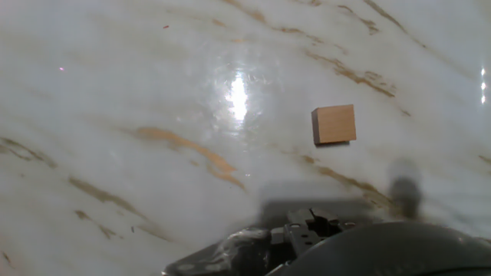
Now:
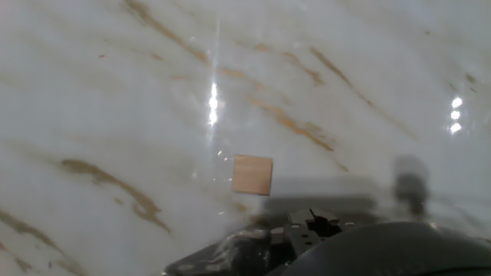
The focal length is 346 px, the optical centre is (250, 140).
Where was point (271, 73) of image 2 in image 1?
[327, 27]
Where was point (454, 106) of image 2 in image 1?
out of view
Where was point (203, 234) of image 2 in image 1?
[277, 187]
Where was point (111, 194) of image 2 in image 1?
[186, 157]
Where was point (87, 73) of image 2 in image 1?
[152, 44]
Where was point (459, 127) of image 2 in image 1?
out of view
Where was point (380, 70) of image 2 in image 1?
[432, 15]
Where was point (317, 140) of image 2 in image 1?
[377, 88]
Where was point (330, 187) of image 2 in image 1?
[394, 132]
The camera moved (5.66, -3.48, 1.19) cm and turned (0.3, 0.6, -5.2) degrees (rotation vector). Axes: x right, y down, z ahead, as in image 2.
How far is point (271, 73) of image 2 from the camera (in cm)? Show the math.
Match in image 1: (327, 27)
Lens distortion: small
Without the rotation = (327, 27) rotated by (-0.3, -0.6, 5.2) degrees = (333, 37)
Parallax in x = 333 - 271 = 62 px
Pixels from centre = 333 - 250 = 83 px
Depth = (focal length * move right - pixels from centre * move ahead) / parallax = (346 * 5.66 - 83 * 1.19) / 62 = (1958.36 - 98.77) / 62 = 1859.59 / 62 = 30.0 cm
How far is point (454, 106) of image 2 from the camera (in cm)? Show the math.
Match in image 1: out of view, so can't triangulate
Estimated depth: about 30.6 cm
